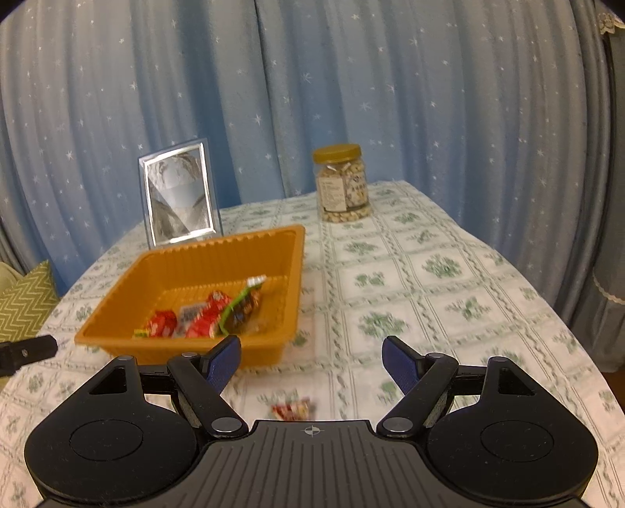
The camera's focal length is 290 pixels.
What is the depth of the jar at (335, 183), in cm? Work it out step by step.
Actual span: about 9.5 cm
Opposite edges: (316, 186), (366, 180)
Apparent span = sqrt((366 - 316)^2 + (186 - 180)^2) = 50 px
Depth = focal length * actual span / apparent span = 290 * 9.5 / 50 = 55.1 cm
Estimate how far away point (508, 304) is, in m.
0.29
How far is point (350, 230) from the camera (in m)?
0.52
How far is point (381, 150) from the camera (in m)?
0.74
